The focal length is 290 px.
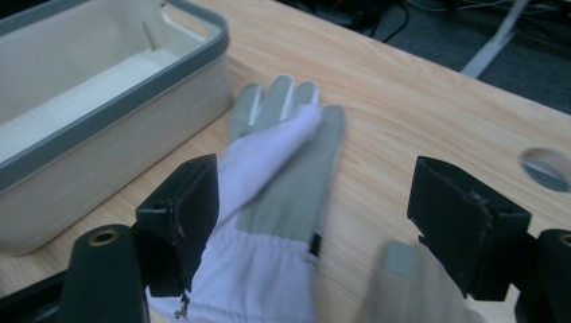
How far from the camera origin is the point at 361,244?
0.757 ft

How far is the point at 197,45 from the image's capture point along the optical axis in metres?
0.319

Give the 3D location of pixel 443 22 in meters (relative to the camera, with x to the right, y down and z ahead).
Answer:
(0.822, -0.720, 1.504)

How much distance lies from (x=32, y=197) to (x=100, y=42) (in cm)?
22.8

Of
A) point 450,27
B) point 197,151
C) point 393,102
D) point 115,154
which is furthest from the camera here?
point 450,27

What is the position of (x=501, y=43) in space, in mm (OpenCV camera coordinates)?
(991, -538, 1328)

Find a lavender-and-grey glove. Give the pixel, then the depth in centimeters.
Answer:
(283, 162), 23.7 centimeters

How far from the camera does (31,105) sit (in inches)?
12.96

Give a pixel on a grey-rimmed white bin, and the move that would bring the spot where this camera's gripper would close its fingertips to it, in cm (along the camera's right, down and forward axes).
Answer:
(115, 101), offset (-13.0, -4.9, 9.5)

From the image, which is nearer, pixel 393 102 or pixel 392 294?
pixel 392 294

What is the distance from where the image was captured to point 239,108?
11.53 inches

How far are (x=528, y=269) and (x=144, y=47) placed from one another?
0.437 metres

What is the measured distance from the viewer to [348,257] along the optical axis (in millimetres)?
225

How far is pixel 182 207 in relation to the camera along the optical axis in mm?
70

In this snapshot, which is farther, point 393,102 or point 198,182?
point 393,102

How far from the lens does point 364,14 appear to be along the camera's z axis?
1466 millimetres

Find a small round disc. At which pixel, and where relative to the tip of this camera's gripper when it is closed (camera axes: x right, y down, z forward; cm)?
[546,167], offset (23.1, -0.1, 15.5)

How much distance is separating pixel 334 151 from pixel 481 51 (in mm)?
1446

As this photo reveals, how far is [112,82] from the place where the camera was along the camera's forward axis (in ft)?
1.170

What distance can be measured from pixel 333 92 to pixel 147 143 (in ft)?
0.667
